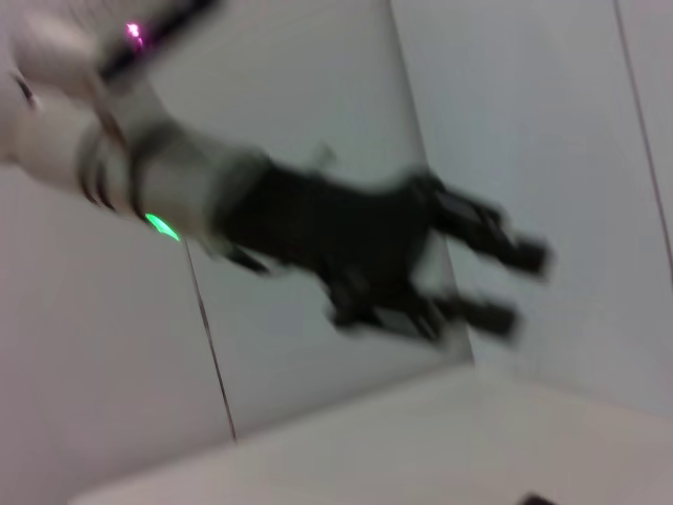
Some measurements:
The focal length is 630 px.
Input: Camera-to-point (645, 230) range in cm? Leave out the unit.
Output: 57.8
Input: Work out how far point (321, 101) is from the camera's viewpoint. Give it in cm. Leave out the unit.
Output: 89.1
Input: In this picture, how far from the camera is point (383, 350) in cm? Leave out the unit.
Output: 88.9
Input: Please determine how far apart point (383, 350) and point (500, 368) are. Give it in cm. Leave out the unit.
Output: 15.9
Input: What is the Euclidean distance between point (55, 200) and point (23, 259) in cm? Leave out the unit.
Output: 8.1
